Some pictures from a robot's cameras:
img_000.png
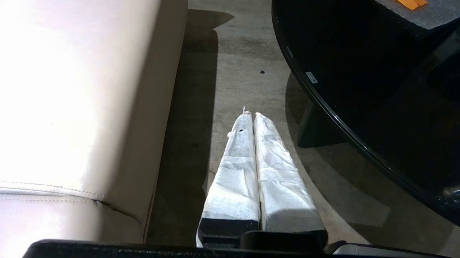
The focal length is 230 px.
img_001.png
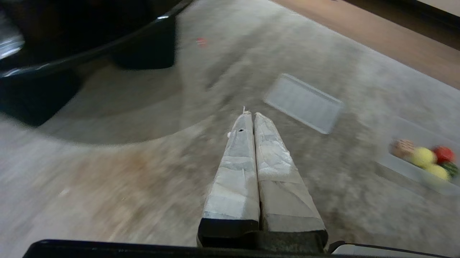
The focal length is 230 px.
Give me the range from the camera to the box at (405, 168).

797 mm

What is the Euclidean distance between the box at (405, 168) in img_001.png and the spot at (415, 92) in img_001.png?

397 mm

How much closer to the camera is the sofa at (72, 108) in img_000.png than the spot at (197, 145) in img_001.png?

458 mm

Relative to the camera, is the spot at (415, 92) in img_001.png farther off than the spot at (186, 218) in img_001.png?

Yes

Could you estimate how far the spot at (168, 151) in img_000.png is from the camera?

766 mm

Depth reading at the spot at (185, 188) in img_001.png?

706 mm

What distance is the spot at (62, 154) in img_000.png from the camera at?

293 mm

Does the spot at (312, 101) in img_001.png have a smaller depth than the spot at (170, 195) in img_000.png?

No

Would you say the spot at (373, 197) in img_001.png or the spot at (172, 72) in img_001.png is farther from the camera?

The spot at (172, 72) in img_001.png

